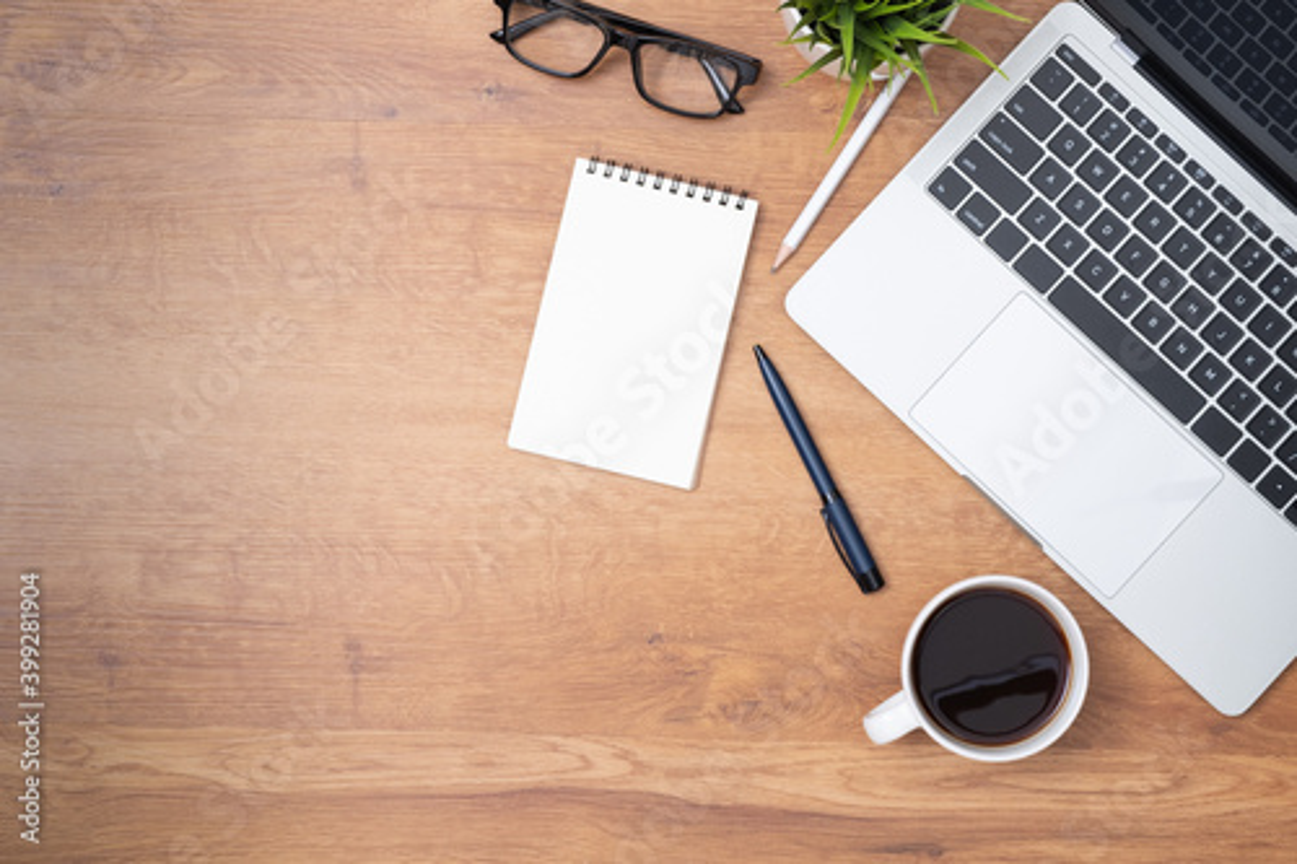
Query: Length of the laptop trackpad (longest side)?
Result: 13.4 cm.
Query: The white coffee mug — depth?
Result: 68.1 cm.
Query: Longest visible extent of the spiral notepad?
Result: 15.3 cm.
